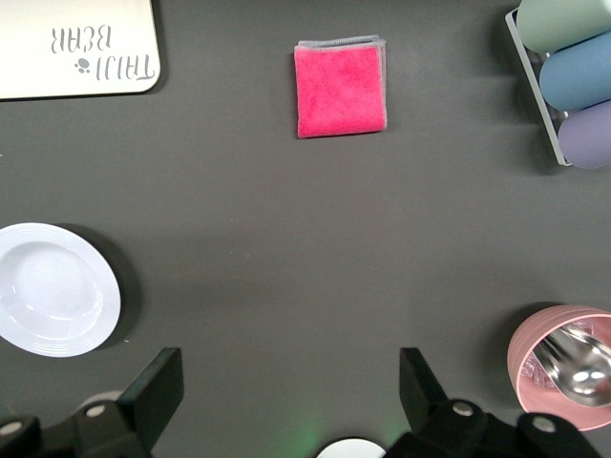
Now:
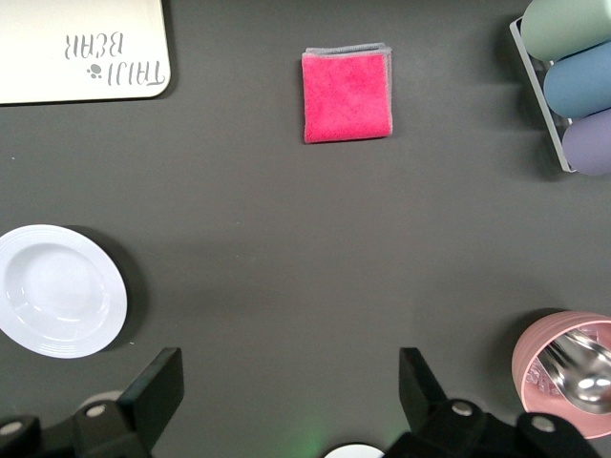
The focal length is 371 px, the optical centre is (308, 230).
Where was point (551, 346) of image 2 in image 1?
[546, 340]
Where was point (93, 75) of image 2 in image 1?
[80, 70]
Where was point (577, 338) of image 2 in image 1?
[571, 331]
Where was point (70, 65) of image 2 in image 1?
[56, 59]
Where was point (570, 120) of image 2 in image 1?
[566, 113]
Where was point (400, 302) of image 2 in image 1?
[396, 298]
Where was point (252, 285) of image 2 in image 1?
[247, 282]
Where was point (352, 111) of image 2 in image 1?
[346, 105]
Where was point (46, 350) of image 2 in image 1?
[39, 349]
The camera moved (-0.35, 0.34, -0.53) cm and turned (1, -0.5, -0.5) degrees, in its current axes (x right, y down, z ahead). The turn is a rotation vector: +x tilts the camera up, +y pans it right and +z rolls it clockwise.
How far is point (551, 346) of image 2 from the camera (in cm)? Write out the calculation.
Match in image 1: (546, 340)
Lens distortion: small
Corrected for the turn = (546, 340) rotated by (-1, 0.5, 0.5) degrees = (551, 350)
Disparity in y = 350 - 346 = 4 px, too small to triangulate
Depth ≈ 55.7 cm
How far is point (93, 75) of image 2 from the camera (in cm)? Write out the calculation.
Match in image 1: (80, 70)
Lens distortion: small
Corrected for the turn = (80, 70) rotated by (-1, 0.5, 0.5) degrees = (87, 77)
Disparity in x = 87 - 93 = -6 px, too small to triangulate
Depth ≈ 50.4 cm
